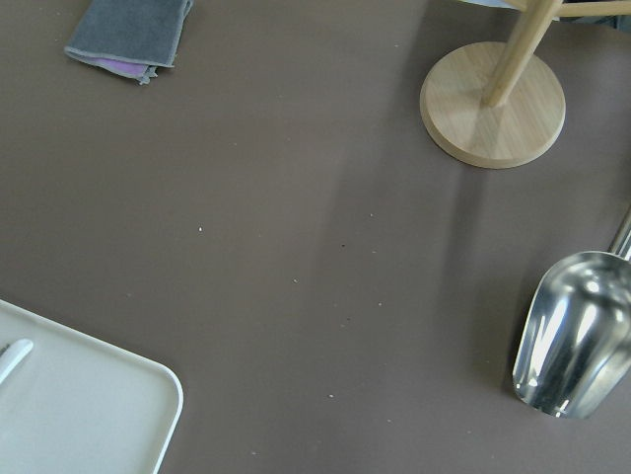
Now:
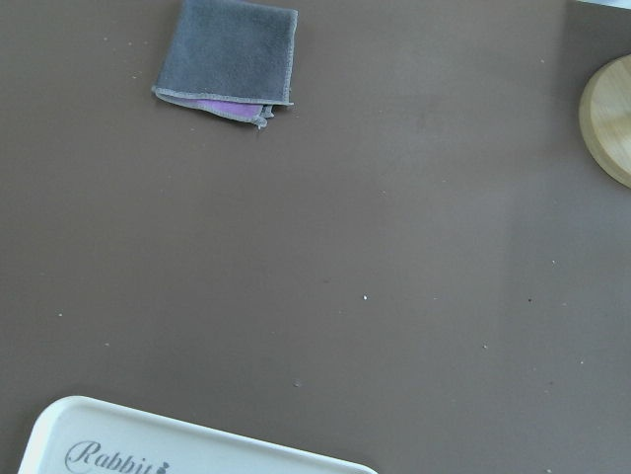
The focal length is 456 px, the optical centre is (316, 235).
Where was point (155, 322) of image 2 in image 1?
[26, 232]
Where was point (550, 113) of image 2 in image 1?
[395, 89]
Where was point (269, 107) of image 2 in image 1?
[153, 67]
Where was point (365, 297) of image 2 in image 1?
[200, 229]
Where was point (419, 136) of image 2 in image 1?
[276, 101]
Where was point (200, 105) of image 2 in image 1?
[98, 62]
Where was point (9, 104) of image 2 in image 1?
out of view
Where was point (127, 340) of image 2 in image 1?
[1, 244]
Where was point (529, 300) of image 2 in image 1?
[343, 245]
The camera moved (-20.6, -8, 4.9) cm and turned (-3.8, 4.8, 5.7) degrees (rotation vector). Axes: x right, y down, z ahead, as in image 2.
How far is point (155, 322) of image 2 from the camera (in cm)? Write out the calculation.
Match in image 1: (26, 232)
Lens distortion: small
With the camera's turn undone = (26, 232) rotated by (3.8, -4.8, -5.7) degrees = (-31, 233)
Parallax in x = -31 − 155 = -186 px
Pixels from centre = -31 − 316 = -347 px
Depth = (focal length × move right − pixels from centre × move ahead) / parallax = (456 × (-20.6) − (-347) × 4.9) / (-186) = (-9393.6 − (-1700.3)) / (-186) = -7693.3 / (-186) = 41.4 cm
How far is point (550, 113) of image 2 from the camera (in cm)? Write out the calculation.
Match in image 1: (395, 89)
Lens distortion: small
With the camera's turn undone = (395, 89) rotated by (3.8, -4.8, -5.7) degrees = (341, 51)
Parallax in x = 341 − 550 = -209 px
Pixels from centre = 341 − 316 = 25 px
Depth = (focal length × move right − pixels from centre × move ahead) / parallax = (456 × (-20.6) − 25 × 4.9) / (-209) = (-9393.6 − 122.5) / (-209) = -9516.1 / (-209) = 45.5 cm
